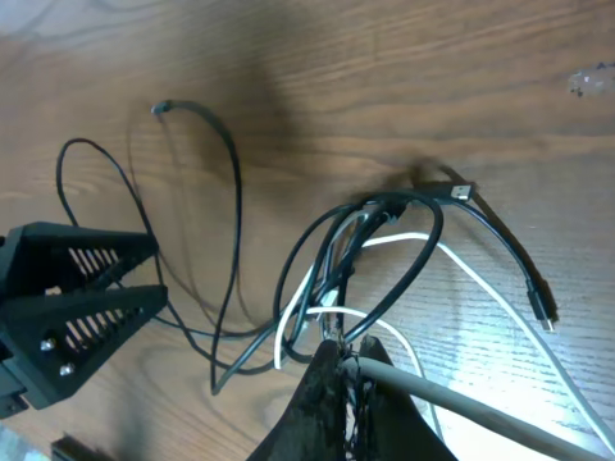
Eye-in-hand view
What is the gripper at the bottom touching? The gripper at the bottom appears to be gripping part of a bundle of cables.
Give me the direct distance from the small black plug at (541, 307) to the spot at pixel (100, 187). 53.7 cm
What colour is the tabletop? The tabletop is brown.
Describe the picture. A tangle of black, white and grey cables lies on a wood-grain surface, with a black gripper at the bottom edge and another black slotted gripper reaching in from the left.
